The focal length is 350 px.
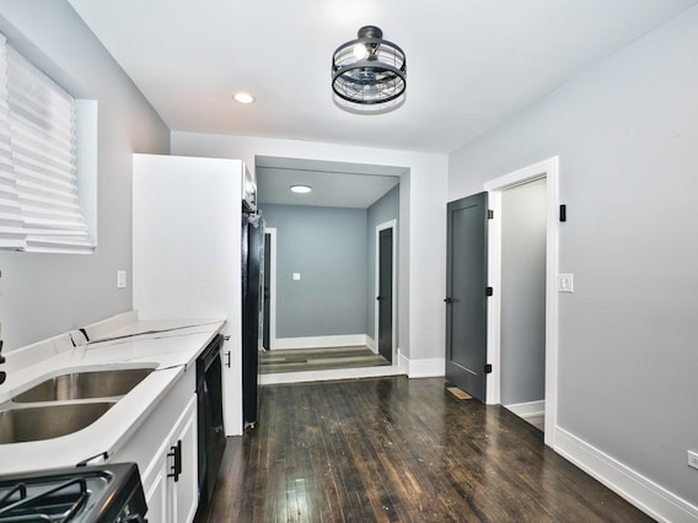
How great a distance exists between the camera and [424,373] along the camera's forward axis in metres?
4.03

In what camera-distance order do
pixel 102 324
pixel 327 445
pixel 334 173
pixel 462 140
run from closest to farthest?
pixel 102 324 → pixel 327 445 → pixel 462 140 → pixel 334 173

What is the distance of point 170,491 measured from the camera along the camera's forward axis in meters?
1.37

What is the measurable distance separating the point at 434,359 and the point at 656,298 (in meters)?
2.54

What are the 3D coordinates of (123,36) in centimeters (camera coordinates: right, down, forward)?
(-128, -128, 204)

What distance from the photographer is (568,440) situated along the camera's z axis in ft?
7.59

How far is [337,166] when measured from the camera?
3.92 metres

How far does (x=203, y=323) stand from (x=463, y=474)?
198 centimetres

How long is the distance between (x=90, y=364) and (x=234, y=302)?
113cm

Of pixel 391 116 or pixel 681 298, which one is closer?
pixel 681 298

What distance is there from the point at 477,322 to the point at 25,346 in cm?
323

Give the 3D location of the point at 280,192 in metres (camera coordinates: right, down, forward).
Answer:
(-1.00, -1.03, 5.19)

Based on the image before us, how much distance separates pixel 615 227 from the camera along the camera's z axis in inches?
79.8

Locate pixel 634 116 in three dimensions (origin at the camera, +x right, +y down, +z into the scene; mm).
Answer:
(1639, -833, 1915)

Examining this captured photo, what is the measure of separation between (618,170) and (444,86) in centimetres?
127

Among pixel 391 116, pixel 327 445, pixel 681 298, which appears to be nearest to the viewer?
pixel 681 298

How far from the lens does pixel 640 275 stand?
188 centimetres

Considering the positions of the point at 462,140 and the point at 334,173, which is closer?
the point at 462,140

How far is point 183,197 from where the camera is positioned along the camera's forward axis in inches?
102

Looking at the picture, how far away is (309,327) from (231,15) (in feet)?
16.0

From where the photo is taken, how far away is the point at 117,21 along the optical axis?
6.28 feet

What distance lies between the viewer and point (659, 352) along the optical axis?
70.0 inches
